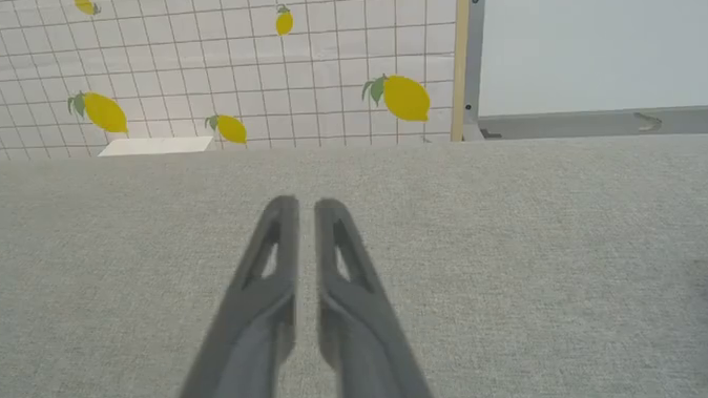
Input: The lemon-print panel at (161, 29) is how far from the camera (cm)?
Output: Its depth is about 88.5 centimetres.
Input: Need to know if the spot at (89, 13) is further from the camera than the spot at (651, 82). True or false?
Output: False
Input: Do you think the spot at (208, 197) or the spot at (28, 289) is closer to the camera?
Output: The spot at (28, 289), by the look of it.
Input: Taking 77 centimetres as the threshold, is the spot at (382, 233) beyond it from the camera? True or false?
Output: False
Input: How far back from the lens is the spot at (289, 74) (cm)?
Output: It's roughly 92.1 centimetres from the lens.
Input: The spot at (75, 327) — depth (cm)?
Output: I'd estimate 26.5 centimetres.
